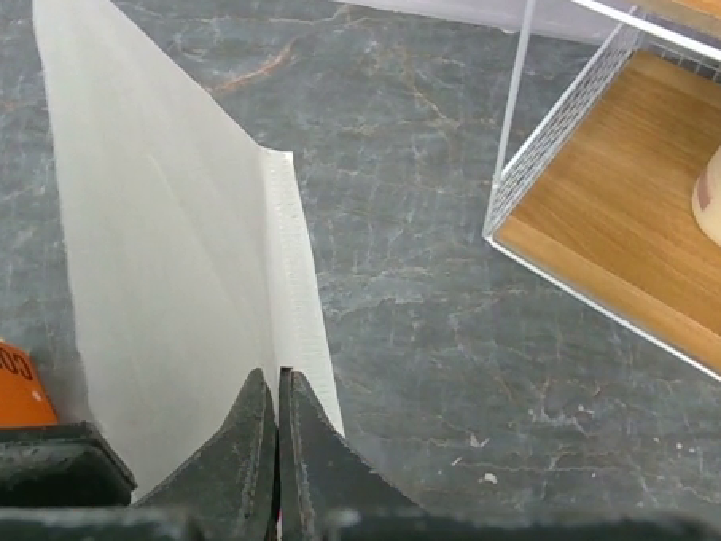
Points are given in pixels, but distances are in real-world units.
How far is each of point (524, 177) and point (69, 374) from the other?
36.8 centimetres

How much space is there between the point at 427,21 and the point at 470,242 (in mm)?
210

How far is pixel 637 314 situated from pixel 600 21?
0.239 meters

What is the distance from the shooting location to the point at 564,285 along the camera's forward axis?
49.1 cm

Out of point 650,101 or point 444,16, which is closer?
point 650,101

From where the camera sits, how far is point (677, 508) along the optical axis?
431mm

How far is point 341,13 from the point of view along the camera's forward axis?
61.3cm

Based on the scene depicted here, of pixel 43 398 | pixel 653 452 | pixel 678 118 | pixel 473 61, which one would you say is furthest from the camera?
pixel 473 61

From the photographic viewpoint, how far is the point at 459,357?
48.1cm

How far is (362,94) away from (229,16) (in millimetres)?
156

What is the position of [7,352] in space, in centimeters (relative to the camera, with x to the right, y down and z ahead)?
(-26.0, 6.0, 47.7)

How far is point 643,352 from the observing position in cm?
47.1

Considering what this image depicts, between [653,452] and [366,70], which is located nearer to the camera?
[653,452]

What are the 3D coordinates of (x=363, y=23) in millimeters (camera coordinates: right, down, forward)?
(1, -213, 606)

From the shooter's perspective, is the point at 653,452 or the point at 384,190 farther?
the point at 384,190

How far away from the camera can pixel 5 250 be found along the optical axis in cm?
55.4

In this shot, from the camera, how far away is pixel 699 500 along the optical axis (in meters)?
0.431

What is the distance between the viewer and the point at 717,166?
449 millimetres

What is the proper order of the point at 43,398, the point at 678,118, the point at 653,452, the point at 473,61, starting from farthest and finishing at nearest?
the point at 473,61 > the point at 678,118 > the point at 43,398 > the point at 653,452

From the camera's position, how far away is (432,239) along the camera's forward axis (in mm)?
518

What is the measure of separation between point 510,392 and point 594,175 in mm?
168

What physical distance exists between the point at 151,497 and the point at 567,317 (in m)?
0.438

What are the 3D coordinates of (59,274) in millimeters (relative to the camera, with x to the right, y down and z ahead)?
(-246, 3, 539)
